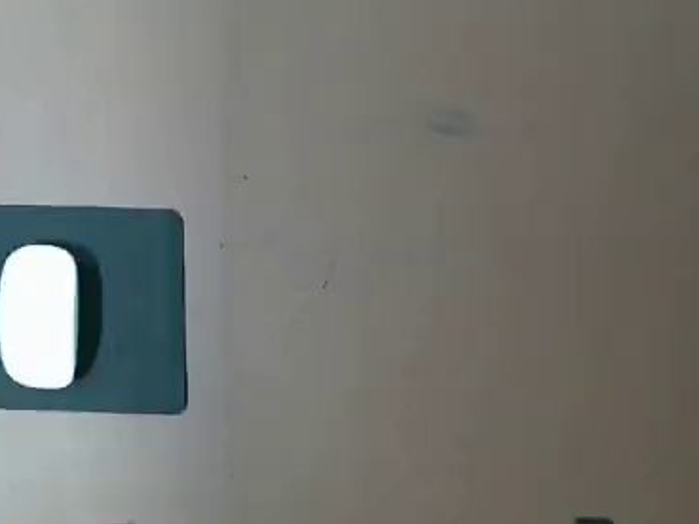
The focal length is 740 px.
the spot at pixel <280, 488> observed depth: 596 mm
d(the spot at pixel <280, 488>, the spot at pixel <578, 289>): 285 mm
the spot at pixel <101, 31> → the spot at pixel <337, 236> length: 233 mm
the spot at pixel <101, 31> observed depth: 564 mm
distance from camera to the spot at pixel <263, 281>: 576 mm
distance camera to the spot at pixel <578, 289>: 555 mm
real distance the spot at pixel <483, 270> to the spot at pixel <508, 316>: 41 mm
